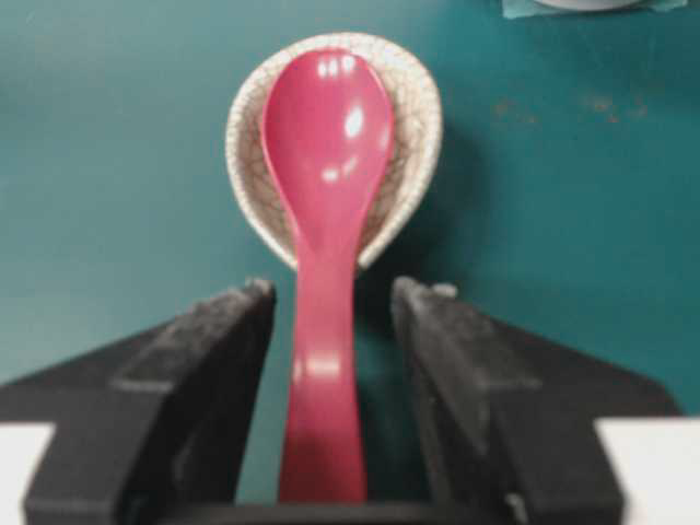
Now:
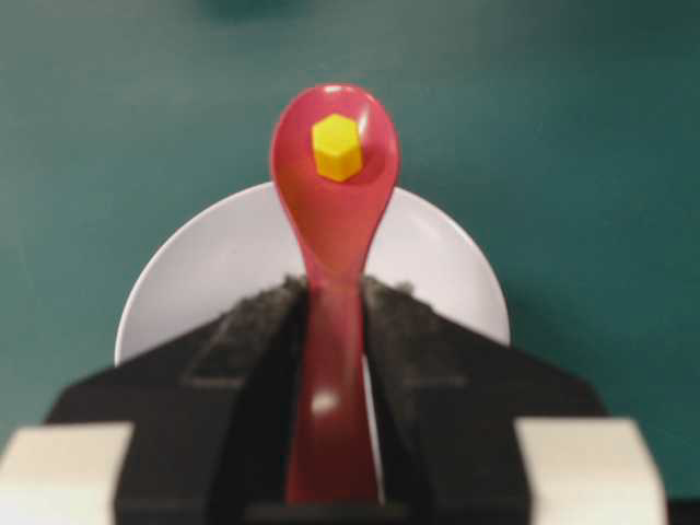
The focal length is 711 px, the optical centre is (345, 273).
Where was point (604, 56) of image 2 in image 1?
out of view
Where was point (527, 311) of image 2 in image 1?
out of view
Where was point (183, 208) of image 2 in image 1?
out of view
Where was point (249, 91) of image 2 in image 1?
out of view
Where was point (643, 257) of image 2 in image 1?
out of view
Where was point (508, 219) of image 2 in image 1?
out of view
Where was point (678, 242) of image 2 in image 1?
out of view
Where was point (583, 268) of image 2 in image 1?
out of view
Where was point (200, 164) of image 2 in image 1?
out of view
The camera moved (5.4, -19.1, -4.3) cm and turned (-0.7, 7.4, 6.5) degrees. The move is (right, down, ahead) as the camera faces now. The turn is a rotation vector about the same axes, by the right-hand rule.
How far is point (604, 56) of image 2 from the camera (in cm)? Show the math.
Same point in image 1: out of view, so can't triangulate
Depth ≈ 43.9 cm
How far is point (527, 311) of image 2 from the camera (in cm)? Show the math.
Same point in image 1: out of view, so can't triangulate
Depth ≈ 34.4 cm
